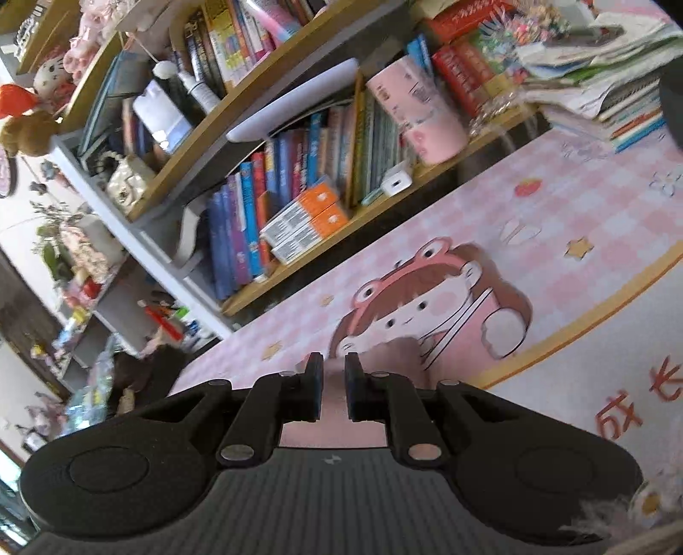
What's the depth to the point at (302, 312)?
48.2 centimetres

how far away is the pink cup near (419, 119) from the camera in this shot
39.7 centimetres

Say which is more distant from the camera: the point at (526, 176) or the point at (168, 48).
The point at (168, 48)

